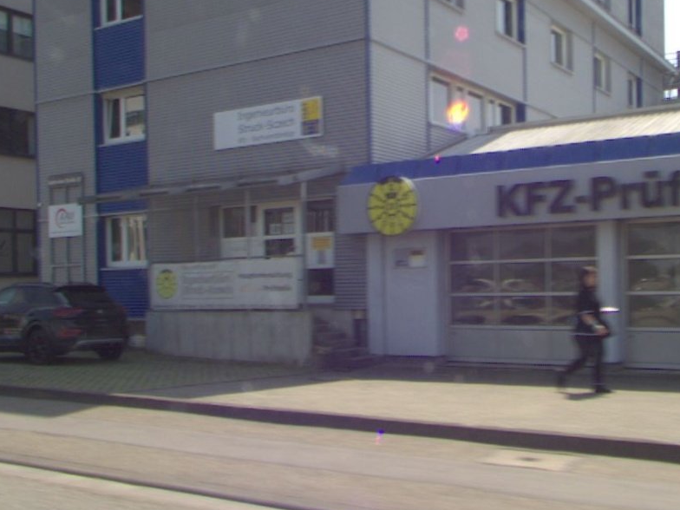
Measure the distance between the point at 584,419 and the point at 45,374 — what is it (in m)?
9.40

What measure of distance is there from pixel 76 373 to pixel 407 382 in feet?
18.6

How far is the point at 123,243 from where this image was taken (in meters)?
21.8

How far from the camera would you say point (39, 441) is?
860cm

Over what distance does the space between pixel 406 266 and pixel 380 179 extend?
5.65 ft

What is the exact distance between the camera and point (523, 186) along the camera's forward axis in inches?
578

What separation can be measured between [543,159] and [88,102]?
12517 millimetres

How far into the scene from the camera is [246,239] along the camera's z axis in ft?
63.9

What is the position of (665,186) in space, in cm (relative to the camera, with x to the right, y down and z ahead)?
(517, -106, 1321)

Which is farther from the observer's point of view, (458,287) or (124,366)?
(458,287)

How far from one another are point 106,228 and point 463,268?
907cm

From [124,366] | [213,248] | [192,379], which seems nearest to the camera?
[192,379]

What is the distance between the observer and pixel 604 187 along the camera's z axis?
1390cm

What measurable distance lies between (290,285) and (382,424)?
869 centimetres

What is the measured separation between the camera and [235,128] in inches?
756

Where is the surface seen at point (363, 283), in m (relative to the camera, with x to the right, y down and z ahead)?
(0.51, 0.55, 17.22)

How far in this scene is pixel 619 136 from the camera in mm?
16964

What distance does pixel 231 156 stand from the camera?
19.3 meters

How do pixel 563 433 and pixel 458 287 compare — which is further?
pixel 458 287

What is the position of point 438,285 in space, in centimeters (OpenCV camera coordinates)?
(191, 57, 1634)

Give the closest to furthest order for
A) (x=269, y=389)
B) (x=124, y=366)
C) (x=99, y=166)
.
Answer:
1. (x=269, y=389)
2. (x=124, y=366)
3. (x=99, y=166)

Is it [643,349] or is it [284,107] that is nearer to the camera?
[643,349]

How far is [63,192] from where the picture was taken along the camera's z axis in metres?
22.7
